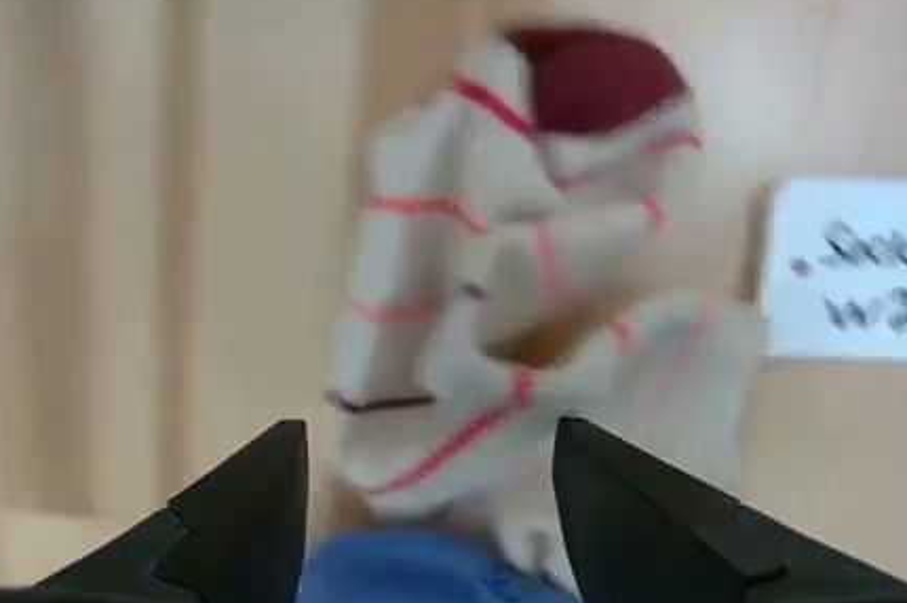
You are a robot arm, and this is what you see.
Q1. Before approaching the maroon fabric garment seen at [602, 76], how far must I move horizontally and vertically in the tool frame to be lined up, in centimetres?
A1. It's 3.3 centimetres to the right and 5.6 centimetres up.

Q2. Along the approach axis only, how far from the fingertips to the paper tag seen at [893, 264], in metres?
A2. It's 0.034 metres.

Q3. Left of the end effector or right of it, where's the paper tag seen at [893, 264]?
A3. Confirmed: right.

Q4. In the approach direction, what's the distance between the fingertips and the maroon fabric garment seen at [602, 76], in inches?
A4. It's 1.4 inches.

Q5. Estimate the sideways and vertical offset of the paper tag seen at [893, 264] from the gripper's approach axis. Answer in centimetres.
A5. The in-plane displacement from the gripper axis to the paper tag seen at [893, 264] amounts to 9.4 centimetres to the right and 2.2 centimetres up.

